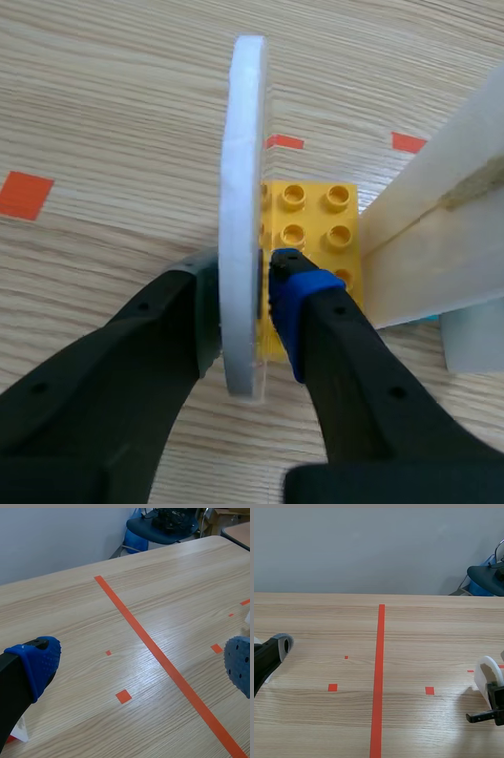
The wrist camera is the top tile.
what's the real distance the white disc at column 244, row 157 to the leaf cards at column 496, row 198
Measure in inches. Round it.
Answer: 2 inches
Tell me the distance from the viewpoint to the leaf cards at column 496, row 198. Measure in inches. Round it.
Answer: 3 inches
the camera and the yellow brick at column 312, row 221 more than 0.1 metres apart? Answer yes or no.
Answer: Yes
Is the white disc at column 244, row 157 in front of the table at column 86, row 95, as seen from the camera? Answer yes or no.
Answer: Yes
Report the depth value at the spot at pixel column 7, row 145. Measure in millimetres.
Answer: 191 millimetres
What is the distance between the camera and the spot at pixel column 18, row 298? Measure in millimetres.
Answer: 173 millimetres
